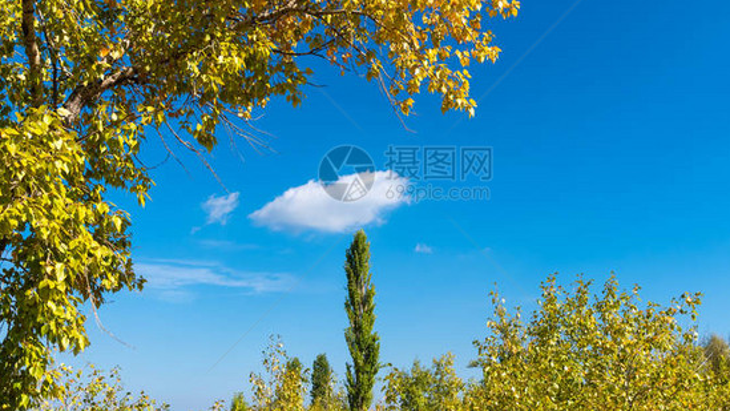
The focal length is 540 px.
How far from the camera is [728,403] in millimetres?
9879

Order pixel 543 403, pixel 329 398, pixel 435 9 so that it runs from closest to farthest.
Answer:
pixel 435 9 < pixel 543 403 < pixel 329 398

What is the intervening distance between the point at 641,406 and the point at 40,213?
20.6 ft

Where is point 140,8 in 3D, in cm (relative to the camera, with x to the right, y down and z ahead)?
(-241, -214, 591)

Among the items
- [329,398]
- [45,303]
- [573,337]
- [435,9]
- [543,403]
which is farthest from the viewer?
[329,398]

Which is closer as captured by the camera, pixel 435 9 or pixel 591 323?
pixel 435 9

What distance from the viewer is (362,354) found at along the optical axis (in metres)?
26.1

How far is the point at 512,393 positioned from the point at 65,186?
531 cm

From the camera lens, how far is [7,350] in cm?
459

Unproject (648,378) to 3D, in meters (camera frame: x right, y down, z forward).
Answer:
(3.31, 2.00, 6.15)

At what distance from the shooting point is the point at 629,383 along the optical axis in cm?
627

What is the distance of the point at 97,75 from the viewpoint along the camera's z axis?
17.2 feet

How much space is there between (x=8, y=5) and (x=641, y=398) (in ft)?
27.4

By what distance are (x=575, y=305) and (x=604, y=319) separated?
2189mm

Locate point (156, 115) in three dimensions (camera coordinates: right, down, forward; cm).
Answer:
(-191, -85, 512)

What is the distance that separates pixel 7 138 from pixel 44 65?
2.04 meters

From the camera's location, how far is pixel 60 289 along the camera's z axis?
4.13 metres

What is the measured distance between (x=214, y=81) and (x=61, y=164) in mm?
1523

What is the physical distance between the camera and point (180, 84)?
18.7ft

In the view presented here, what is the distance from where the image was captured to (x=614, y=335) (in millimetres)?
6628

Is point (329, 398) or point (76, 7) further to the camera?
point (329, 398)

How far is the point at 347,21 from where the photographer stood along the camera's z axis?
5804mm

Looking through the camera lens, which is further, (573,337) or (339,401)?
(339,401)
